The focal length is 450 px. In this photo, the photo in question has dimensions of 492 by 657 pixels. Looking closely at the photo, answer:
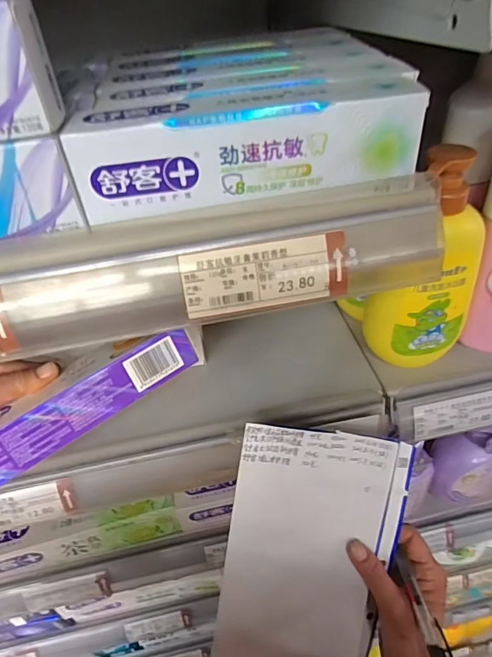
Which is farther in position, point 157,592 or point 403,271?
point 157,592

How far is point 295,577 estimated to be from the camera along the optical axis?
392 millimetres

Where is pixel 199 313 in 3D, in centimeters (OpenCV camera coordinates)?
(-2.6, -0.8, 25.2)

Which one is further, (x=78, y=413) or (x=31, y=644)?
(x=31, y=644)

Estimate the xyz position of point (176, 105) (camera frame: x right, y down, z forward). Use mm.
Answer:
(-37, -119, 240)

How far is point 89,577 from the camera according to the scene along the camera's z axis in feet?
1.673

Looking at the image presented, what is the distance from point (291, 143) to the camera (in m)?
0.233

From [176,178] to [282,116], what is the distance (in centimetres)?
6.3

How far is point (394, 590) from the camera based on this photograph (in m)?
0.365

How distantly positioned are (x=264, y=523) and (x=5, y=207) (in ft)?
1.009

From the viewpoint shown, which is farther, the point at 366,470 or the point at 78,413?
the point at 366,470

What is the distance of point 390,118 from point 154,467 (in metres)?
0.312

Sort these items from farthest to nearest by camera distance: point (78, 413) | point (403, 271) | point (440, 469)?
1. point (440, 469)
2. point (78, 413)
3. point (403, 271)

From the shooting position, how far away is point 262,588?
0.393m

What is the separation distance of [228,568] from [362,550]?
11.5 cm

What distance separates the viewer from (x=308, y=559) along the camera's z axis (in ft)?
1.277

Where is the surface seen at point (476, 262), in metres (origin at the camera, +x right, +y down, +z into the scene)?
(0.183, -0.052, 0.355)

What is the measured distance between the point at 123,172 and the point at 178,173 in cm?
2.8

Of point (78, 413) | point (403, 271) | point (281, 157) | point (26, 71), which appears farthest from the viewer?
point (78, 413)

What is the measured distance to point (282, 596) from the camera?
1.293 feet

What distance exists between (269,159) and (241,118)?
25 millimetres

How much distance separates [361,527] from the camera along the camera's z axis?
38.2cm

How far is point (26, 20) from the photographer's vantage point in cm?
19.9
